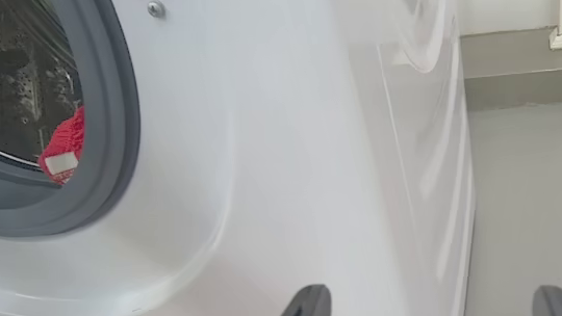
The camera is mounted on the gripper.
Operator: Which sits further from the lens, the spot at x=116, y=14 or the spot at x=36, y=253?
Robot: The spot at x=36, y=253.
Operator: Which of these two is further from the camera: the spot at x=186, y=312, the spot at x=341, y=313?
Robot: The spot at x=186, y=312.
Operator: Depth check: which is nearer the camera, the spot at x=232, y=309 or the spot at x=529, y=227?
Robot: The spot at x=232, y=309.
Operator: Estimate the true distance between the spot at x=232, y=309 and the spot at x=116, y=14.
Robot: ~20 centimetres.
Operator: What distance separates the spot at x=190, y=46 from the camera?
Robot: ~29 centimetres.
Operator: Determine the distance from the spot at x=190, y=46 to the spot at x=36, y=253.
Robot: ~25 centimetres.
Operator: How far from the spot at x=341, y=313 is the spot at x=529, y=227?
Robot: ~42 centimetres.
